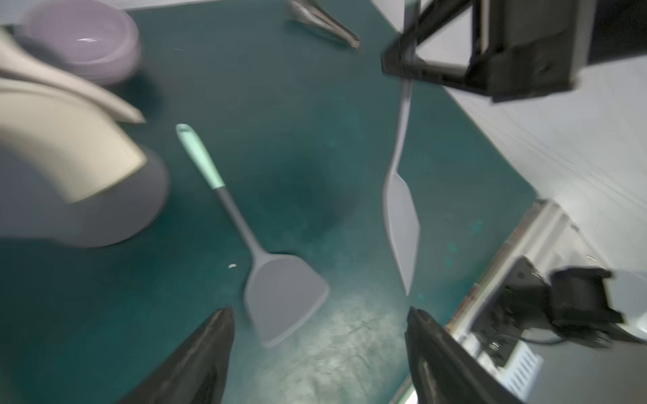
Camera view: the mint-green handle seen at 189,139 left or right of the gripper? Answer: Left
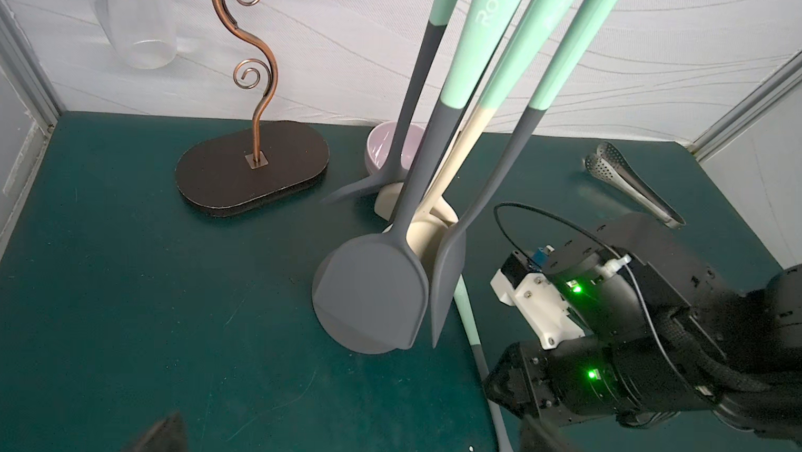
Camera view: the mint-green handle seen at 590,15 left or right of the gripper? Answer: Right
